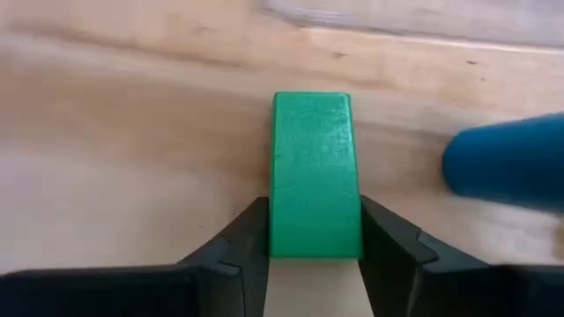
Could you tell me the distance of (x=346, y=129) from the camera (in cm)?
10.4

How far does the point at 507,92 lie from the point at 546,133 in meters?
0.055

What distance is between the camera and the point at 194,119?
12.0cm

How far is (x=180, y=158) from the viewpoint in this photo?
11.9 cm

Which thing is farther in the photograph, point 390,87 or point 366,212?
point 390,87

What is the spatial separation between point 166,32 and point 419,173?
0.123 metres

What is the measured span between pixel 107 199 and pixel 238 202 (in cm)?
5.4

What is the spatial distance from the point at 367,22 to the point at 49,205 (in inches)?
6.08

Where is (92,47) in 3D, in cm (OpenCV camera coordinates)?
(-8.2, -4.7, 11.9)

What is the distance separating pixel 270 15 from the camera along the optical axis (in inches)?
4.80

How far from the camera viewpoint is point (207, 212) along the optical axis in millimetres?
119

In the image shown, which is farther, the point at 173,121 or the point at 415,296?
the point at 173,121

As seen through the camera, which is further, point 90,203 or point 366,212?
point 90,203

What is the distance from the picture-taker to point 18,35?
0.386 feet

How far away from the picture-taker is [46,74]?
0.118 meters

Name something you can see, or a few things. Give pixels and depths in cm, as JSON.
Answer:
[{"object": "blue block", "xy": [516, 172], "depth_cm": 8.8}]

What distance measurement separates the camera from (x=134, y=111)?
0.119 m

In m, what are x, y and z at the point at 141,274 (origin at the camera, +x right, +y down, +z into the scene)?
(-0.018, 0.014, 0.035)
